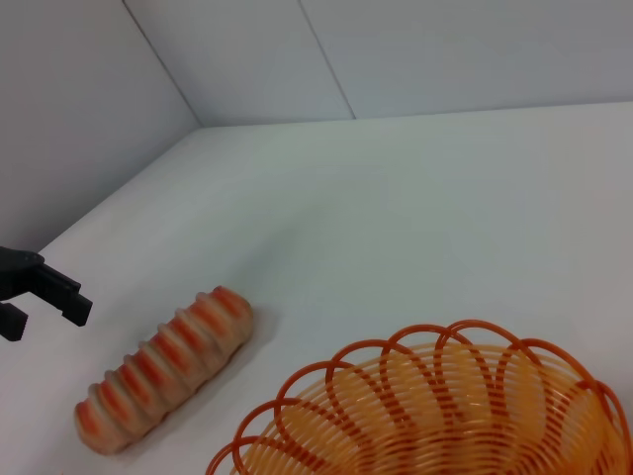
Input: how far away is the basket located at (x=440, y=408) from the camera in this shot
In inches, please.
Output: Approximately 11.8 in.
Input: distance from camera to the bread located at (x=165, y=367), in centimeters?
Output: Roughly 42.6 cm.
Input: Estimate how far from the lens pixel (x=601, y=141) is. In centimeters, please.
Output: Somewhere near 44.9 cm.
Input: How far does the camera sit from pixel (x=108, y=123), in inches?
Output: About 40.4 in.
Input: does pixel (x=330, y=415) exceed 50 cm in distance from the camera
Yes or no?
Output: No.
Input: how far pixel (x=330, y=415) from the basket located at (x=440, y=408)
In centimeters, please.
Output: roughly 5.7 cm
